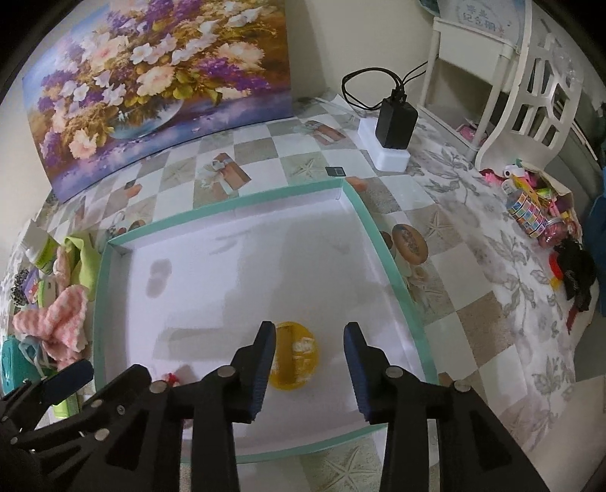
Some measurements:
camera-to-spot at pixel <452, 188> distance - 0.295 meters
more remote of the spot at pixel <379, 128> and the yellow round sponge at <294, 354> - The spot at pixel <379, 128>
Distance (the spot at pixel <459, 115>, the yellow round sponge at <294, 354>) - 0.793 meters
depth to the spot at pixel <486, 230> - 0.257 meters
